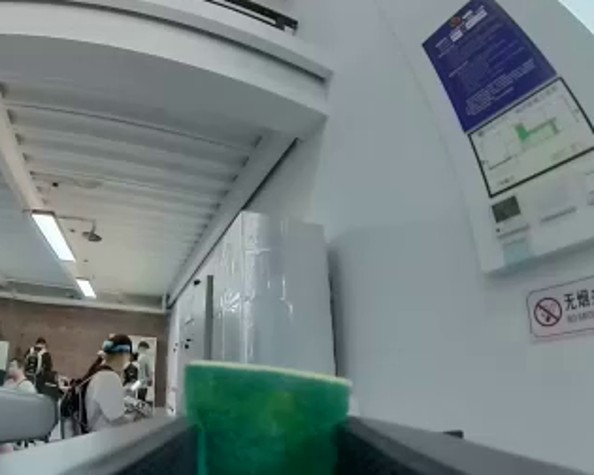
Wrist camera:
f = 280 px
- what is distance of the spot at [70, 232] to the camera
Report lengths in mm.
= 2860
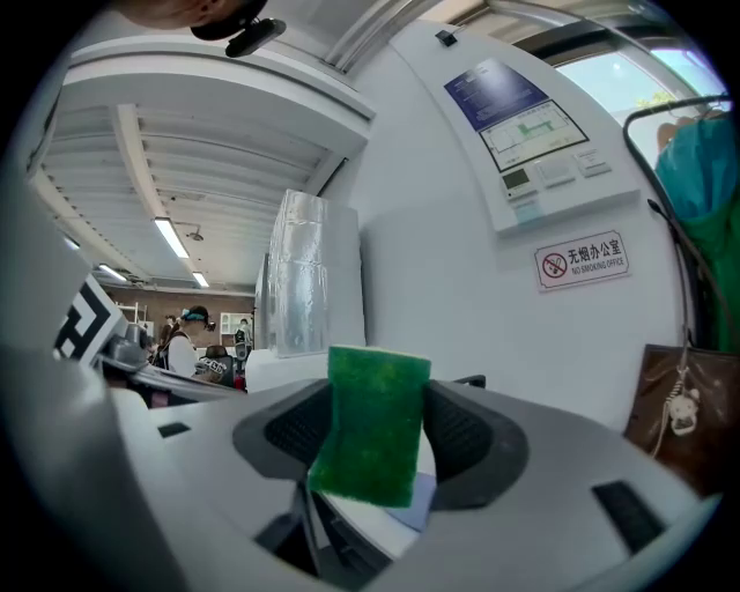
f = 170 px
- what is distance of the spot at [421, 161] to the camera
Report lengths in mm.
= 661
